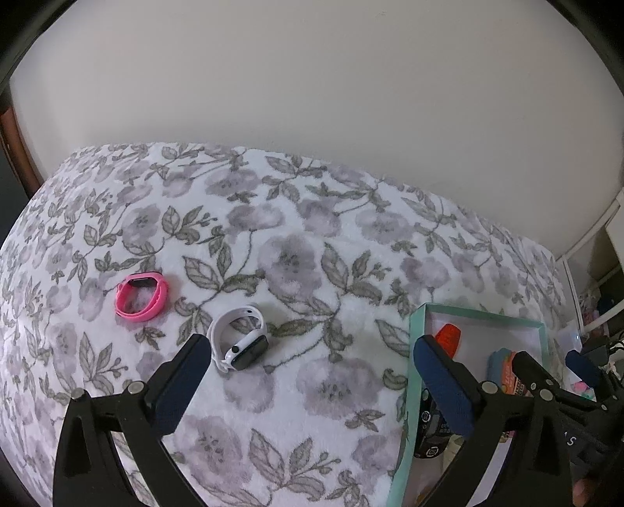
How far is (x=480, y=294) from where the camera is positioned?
0.258 meters

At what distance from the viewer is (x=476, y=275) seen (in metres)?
0.272

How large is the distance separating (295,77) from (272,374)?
0.373 metres

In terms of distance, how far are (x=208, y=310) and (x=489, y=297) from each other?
34.1 cm

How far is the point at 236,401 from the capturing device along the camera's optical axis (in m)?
0.174

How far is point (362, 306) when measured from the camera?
23.3cm

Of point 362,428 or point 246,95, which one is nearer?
point 362,428

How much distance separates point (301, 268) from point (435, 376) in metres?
0.180

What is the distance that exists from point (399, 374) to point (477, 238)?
255 mm

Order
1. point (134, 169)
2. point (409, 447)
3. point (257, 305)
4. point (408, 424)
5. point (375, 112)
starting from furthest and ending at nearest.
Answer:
point (134, 169) > point (375, 112) > point (257, 305) > point (408, 424) > point (409, 447)

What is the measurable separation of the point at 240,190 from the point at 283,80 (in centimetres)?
18.1

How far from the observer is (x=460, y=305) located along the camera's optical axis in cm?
24.6

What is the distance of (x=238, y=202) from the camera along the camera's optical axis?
286 mm

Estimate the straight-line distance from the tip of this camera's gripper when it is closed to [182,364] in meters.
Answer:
0.072

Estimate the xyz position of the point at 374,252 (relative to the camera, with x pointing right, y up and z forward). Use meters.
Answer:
(0.073, 0.018, 0.268)

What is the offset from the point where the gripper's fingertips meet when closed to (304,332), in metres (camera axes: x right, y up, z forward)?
(-0.006, -0.024, 0.083)

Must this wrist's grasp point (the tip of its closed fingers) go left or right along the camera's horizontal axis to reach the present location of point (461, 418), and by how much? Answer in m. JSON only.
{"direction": "right", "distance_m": 0.052}

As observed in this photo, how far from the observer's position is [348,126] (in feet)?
1.020

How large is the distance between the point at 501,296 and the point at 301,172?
34.3cm

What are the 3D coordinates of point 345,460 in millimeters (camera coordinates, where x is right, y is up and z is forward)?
(29, -164, 156)

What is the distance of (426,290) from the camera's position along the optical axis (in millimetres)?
250

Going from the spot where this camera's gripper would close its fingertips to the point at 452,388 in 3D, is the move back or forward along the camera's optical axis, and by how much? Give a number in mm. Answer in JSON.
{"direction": "back", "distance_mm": 61}

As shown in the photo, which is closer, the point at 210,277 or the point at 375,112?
the point at 210,277

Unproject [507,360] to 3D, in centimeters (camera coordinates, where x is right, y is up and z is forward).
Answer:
(22.3, -10.5, 18.8)

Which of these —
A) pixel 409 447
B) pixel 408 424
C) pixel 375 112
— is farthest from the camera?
pixel 375 112

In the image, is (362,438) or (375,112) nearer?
(362,438)

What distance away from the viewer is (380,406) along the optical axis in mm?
184
